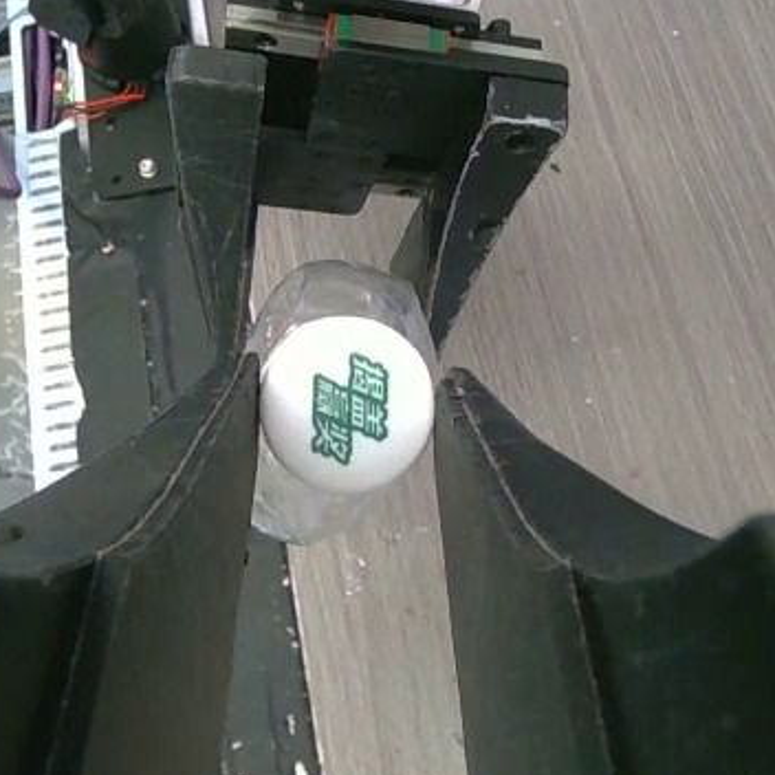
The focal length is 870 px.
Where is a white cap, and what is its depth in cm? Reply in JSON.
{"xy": [348, 386], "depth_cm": 13.6}
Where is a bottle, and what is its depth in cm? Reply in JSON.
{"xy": [340, 337], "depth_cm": 13.8}
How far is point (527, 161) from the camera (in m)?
0.216
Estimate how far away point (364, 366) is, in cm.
13.7
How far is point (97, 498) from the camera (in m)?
0.085
